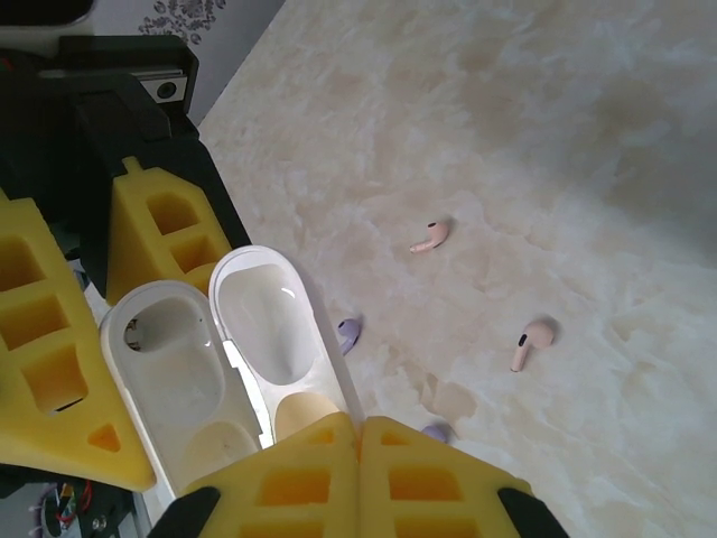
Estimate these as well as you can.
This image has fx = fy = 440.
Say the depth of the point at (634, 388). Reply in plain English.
The point at (634, 388) appears at a camera distance of 22.8 centimeters.
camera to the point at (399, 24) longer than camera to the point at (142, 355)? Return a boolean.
True
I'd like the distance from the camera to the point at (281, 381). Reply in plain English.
From the viewpoint of this photo, the point at (281, 381) is 9.4 centimeters away.
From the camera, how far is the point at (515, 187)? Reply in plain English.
The camera is separated from the point at (515, 187) by 30.5 centimeters.
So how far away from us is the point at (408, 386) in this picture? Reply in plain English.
The camera sees the point at (408, 386) at a depth of 30.1 centimeters.
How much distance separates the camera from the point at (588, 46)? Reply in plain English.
The estimated depth of the point at (588, 46) from the camera is 30.9 centimeters.
